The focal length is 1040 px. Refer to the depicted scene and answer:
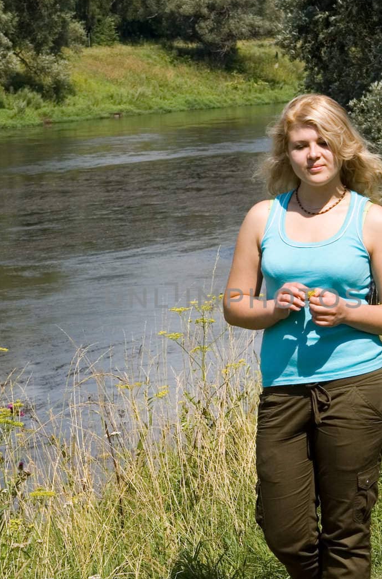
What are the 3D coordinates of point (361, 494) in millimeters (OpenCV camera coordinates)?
(597, 718, 3624)

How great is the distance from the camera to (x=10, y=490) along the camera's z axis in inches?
175

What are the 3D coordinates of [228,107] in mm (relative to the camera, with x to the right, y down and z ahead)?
(2167, -10373, 59332)

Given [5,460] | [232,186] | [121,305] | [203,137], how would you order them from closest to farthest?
[5,460] < [121,305] < [232,186] < [203,137]

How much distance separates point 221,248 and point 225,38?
49.3 m

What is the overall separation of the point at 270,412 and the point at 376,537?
1.81 m

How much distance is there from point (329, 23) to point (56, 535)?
1222 cm

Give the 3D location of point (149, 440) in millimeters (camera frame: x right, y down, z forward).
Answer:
(-244, 892, 6169)

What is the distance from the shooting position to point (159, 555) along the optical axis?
465 cm

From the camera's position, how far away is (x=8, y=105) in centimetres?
4828

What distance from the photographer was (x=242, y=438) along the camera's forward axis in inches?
242

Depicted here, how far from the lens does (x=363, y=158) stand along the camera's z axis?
3769 mm

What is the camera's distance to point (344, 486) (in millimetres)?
3601

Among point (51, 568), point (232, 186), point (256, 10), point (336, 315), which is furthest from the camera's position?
point (256, 10)

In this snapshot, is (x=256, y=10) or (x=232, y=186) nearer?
(x=232, y=186)

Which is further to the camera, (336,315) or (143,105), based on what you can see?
(143,105)

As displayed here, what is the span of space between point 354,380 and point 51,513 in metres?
1.94

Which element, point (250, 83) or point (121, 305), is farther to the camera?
point (250, 83)

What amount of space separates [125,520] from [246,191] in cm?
2136

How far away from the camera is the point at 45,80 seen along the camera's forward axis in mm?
51053

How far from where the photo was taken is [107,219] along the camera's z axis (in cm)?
2286

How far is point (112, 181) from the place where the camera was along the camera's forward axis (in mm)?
28447

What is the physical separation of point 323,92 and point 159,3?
53935mm
